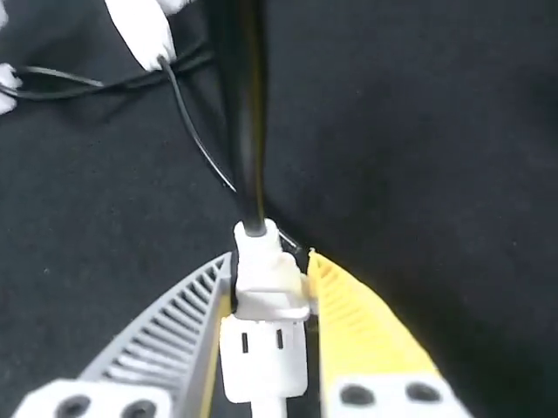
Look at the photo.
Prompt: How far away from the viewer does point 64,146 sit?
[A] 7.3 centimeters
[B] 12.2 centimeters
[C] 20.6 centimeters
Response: [C]

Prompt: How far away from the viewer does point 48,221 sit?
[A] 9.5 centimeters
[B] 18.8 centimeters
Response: [B]

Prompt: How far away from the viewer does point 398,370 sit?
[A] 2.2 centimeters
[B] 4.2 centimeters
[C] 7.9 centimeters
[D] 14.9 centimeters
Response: [C]

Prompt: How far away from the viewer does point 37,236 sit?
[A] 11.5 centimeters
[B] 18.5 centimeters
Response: [B]

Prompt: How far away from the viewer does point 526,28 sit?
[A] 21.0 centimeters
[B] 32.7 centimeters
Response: [A]

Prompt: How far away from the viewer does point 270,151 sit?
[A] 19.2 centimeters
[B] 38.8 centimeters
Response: [A]

